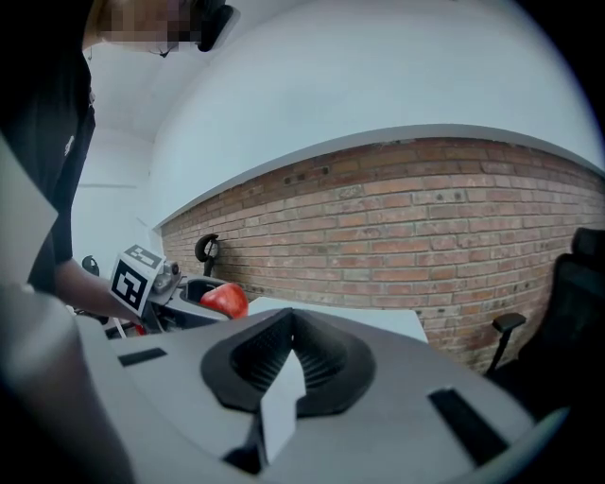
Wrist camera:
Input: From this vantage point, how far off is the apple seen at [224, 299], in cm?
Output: 19.1 centimetres.
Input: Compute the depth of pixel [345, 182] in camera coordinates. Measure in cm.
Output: 54.5 centimetres.
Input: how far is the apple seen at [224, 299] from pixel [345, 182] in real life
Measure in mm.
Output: 562 millimetres.
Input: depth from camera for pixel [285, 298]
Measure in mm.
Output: 725 millimetres.
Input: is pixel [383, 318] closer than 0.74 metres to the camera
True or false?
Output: True.
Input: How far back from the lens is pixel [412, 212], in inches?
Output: 17.7 inches.
